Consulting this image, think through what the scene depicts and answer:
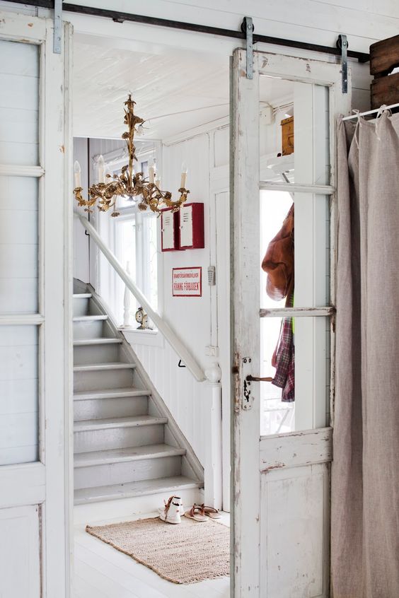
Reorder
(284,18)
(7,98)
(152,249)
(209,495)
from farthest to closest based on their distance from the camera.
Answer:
1. (152,249)
2. (209,495)
3. (284,18)
4. (7,98)

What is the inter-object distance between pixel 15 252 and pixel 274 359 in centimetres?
110

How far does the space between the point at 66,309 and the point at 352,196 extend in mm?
1288

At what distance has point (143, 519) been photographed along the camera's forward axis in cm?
451

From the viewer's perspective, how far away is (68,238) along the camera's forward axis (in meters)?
2.45

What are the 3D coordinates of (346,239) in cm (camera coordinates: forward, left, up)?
(290, -60, 24)

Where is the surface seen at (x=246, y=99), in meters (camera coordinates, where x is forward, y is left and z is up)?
(2.75, -0.18, 0.77)

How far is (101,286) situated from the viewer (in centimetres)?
684

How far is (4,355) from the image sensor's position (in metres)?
2.40

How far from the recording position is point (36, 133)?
244cm

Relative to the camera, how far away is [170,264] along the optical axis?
5340 mm

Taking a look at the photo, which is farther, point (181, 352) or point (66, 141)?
point (181, 352)

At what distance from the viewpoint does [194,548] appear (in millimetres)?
3982

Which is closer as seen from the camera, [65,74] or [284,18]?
[65,74]

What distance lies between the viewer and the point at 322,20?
300 cm

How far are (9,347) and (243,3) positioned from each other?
1603 mm

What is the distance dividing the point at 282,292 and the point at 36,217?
1.04 meters

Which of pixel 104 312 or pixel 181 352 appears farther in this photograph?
pixel 104 312

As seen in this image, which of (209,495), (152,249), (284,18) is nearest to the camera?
(284,18)

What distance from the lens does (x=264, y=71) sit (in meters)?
2.81

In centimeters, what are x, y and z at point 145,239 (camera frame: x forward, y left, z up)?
(621, 47, 51)

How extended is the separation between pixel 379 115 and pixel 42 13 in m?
1.35

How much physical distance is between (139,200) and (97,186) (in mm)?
2027
